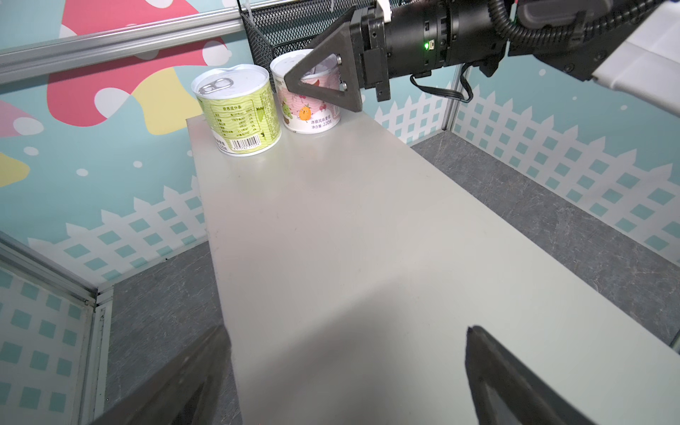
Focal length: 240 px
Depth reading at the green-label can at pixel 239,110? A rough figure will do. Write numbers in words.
twenty-three centimetres
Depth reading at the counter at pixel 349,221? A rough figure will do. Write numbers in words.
twenty centimetres
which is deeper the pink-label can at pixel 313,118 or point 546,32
the pink-label can at pixel 313,118
